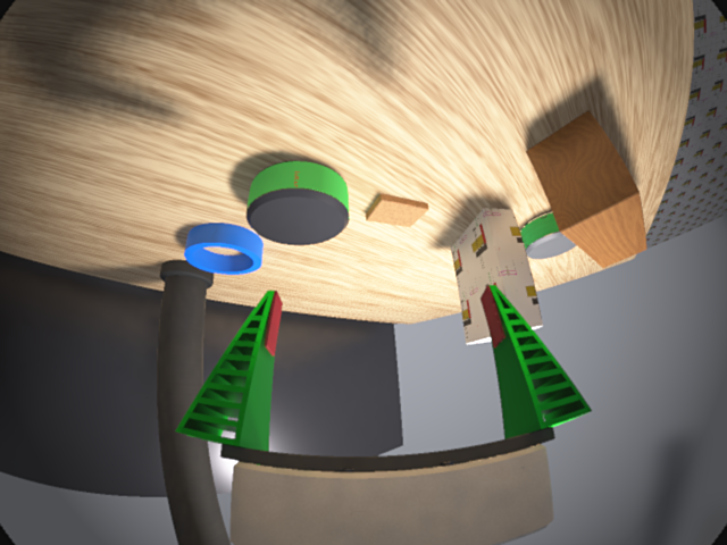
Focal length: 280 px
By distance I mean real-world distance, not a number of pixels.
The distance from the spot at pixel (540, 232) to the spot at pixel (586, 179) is 0.15 m.
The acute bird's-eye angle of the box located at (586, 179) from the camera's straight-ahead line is 58 deg.
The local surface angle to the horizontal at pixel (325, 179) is 90 deg.
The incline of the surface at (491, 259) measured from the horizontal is 89 deg.
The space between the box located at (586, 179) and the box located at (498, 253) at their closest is 0.06 m.
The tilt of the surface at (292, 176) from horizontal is 90 deg.
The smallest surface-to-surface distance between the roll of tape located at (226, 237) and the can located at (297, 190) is 0.05 m.
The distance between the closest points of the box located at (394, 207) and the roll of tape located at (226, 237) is 0.12 m.
